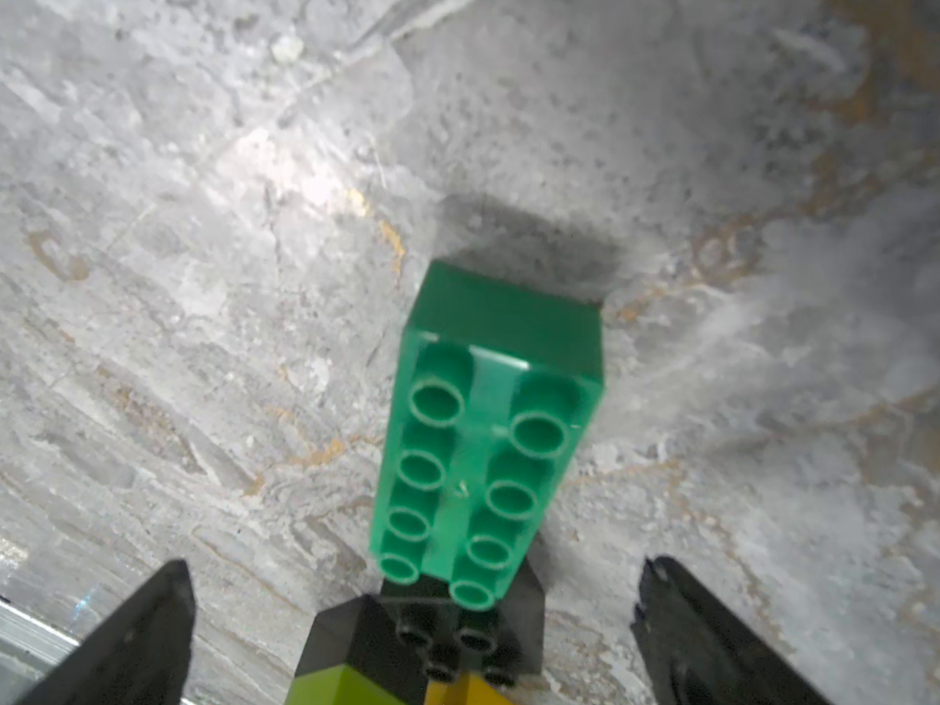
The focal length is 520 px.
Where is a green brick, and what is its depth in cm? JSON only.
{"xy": [500, 375], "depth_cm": 7.9}
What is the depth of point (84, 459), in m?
0.16
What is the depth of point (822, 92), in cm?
6.8
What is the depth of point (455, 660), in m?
0.13
